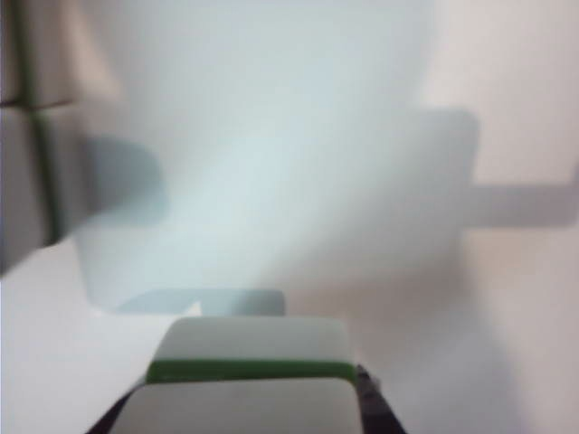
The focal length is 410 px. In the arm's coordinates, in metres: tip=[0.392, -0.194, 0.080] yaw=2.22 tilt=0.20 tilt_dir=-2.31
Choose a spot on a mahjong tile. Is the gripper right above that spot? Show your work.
Mahjong tile: at (249, 393)
Where the gripper would land: (274, 295)
Error right in the image: about 0.001 m
Error up in the image: about 0.011 m (measured in the arm's xy plane; from this camera angle, the point appears below the landing spot)
Image right, in the arm's axes = (cos(yaw), sin(yaw)) = (cos(2.22), sin(2.22)) = (-0.605, 0.797)
Image up, in the arm's axes = (-sin(yaw), cos(yaw)) = (-0.797, -0.605)
Move = error right * image right + error up * image up = 0.001 * (-0.605, 0.797) + 0.011 * (-0.797, -0.605) = (-0.009, -0.006) m
New position = tip + move = (0.392, -0.194) + (-0.009, -0.006) = (0.383, -0.200) m
Length of the move = sqrt((-0.009)^2 + (-0.006)^2) = 0.011 m
Lined up (within 0.02 m)? 0.011 < 0.02, so yes
